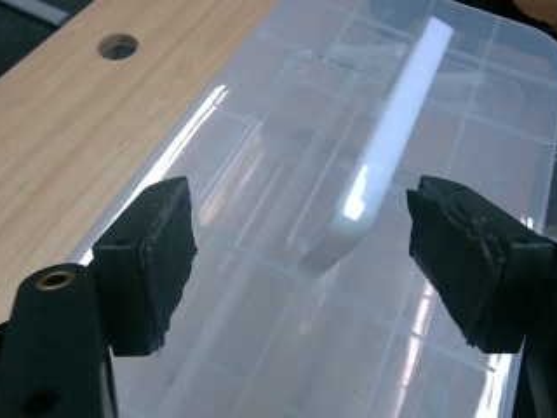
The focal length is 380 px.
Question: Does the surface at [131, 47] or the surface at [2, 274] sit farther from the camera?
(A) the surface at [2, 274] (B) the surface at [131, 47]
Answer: B

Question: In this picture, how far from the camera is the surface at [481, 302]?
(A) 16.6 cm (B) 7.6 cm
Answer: B

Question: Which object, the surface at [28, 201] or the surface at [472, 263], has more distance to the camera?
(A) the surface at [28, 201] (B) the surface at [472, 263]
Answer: A

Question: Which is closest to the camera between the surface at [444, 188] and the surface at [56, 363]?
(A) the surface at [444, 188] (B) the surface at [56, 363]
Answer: B

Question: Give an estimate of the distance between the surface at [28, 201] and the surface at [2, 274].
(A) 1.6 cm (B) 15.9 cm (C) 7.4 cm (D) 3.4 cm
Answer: C

